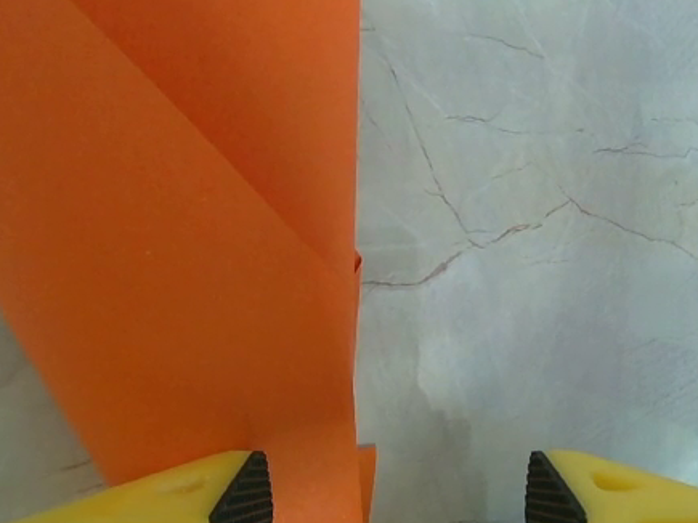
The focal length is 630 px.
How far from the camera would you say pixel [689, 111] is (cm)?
18.2 centimetres from the camera.
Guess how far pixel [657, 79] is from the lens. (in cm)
The camera is 16.9 centimetres from pixel [657, 79].
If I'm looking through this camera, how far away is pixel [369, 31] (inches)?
Maybe 4.3 inches.
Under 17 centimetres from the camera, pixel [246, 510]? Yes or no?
Yes
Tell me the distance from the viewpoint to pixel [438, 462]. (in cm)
I'd estimate 14.1 centimetres.
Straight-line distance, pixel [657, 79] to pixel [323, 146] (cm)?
Somewhere around 11.5 centimetres.
